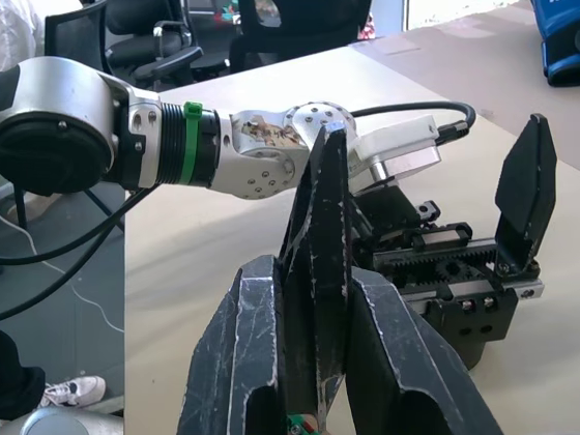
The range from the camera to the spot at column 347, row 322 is 77 millimetres.
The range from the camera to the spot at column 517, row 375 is 215 millimetres.
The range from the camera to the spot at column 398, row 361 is 61 millimetres.
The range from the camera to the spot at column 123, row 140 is 254 millimetres.
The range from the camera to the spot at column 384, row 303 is 73 millimetres.
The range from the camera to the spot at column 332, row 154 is 76 millimetres.
